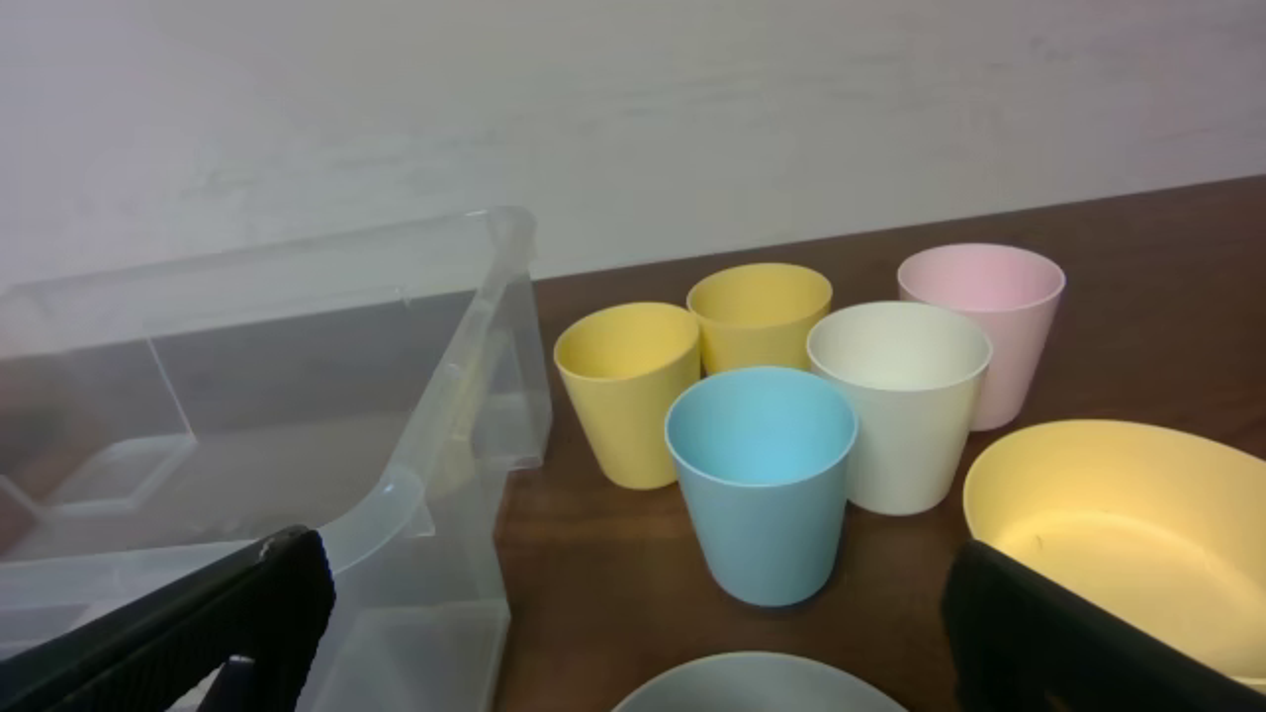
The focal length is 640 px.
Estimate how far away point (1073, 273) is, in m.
0.464
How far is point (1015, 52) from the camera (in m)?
0.511
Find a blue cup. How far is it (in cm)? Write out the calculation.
Location: (762, 422)
Edge pixels: (743, 370), (811, 593)
Size in pixels = √((811 - 743)² + (593 - 370)²) = 233 px
Actual size ≈ 9.8 cm
Depth = focal length × actual size / size in pixels = 640 × 9.8 / 233 = 26.9 cm
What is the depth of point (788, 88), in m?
0.528
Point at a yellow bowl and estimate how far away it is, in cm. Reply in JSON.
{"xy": [1118, 503], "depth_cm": 27.6}
